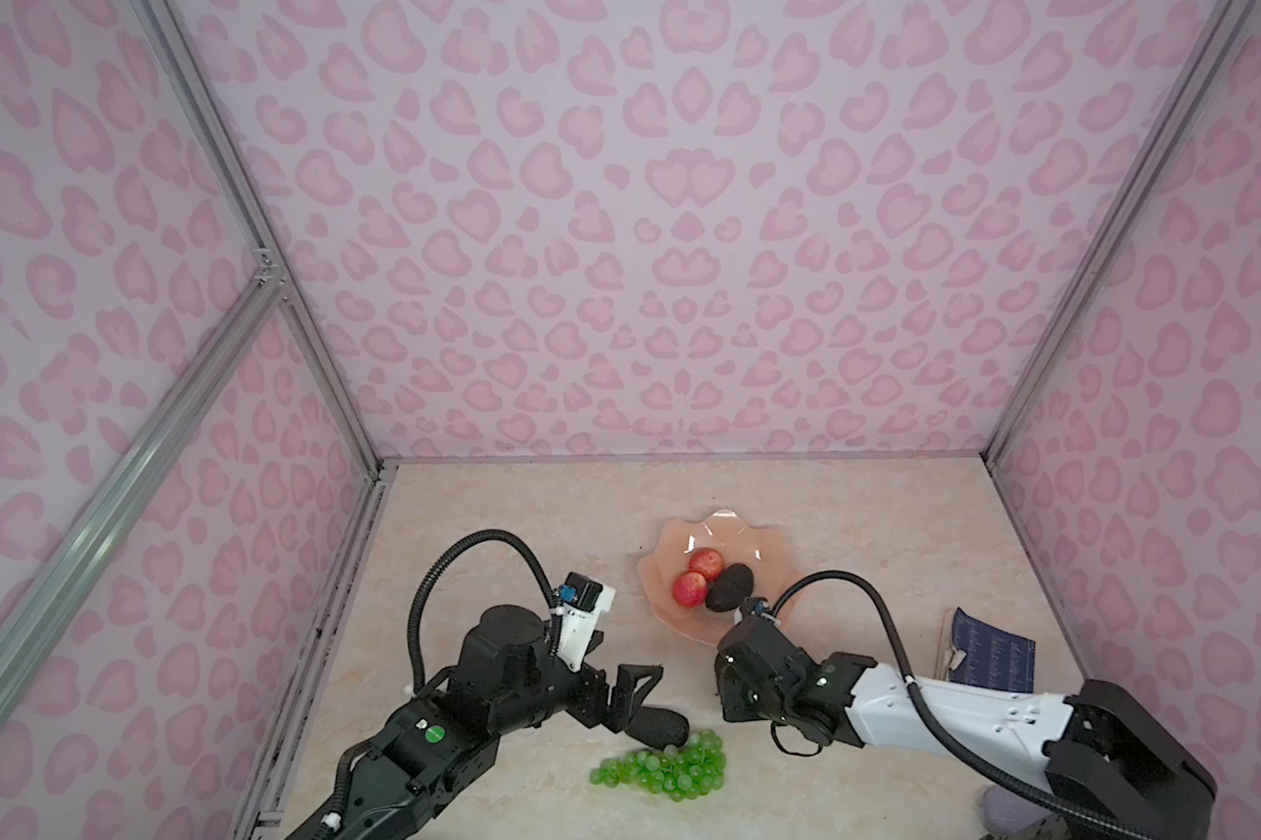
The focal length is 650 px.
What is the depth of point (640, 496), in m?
1.18
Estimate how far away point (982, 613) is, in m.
1.02
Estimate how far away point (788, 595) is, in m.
0.79
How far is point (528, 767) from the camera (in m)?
0.87
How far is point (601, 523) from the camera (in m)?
1.14
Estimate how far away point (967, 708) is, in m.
0.52
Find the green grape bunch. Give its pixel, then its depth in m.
(694, 766), 0.819 m
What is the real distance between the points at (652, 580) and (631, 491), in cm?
22.4
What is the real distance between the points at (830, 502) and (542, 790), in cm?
68.7
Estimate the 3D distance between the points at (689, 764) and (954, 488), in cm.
72.8
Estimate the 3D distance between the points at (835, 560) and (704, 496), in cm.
25.4
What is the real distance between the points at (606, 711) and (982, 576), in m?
0.72
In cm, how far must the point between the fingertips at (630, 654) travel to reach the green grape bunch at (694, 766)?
19.0
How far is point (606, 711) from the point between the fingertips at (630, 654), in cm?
9.4
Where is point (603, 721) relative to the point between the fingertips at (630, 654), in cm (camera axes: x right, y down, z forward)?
-2.5, 5.2, -7.8
